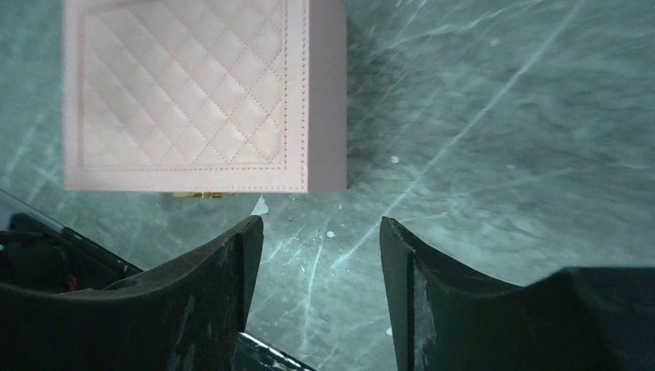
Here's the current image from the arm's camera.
At what distance from the camera does the spot at pixel (449, 62) appear? (in centimeters) -> 29.8 cm
What's the depth of the spot at pixel (96, 171) in this frame? (in centimeters) -> 27.8 cm
Range to the spot at pixel (393, 16)? (in centimeters) -> 31.2 cm
Less than 50 cm from the camera: is that where the spot at pixel (198, 97) is? -> yes
Need to know if the spot at pixel (351, 203) is further from the camera than the spot at pixel (215, 252). -> yes
i need the depth for the spot at pixel (235, 331)
(in centimeters) -> 11.2 cm
